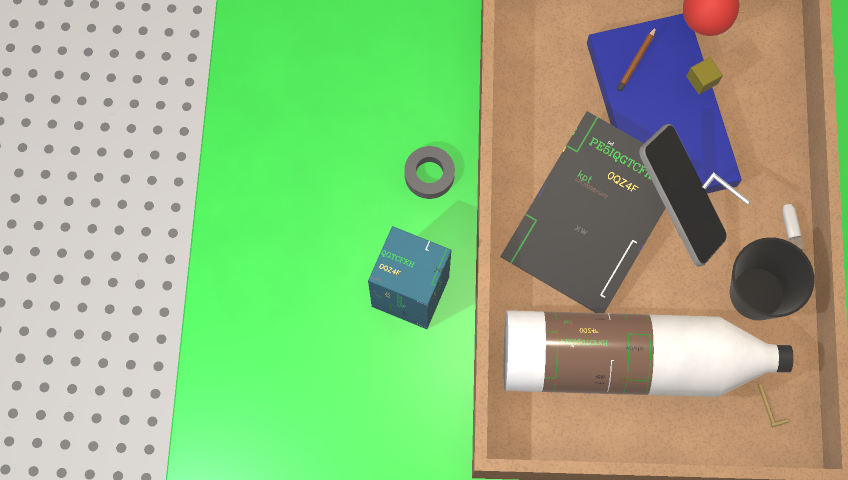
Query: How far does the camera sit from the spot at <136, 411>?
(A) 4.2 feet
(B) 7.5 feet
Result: (B)
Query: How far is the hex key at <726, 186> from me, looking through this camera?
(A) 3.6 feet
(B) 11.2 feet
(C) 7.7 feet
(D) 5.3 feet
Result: (D)
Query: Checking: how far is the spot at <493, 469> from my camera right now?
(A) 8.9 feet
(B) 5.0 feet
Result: (B)
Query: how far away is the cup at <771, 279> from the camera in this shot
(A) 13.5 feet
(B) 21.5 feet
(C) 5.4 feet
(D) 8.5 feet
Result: (C)
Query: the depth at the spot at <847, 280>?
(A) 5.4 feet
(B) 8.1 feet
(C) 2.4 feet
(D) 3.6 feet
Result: (A)
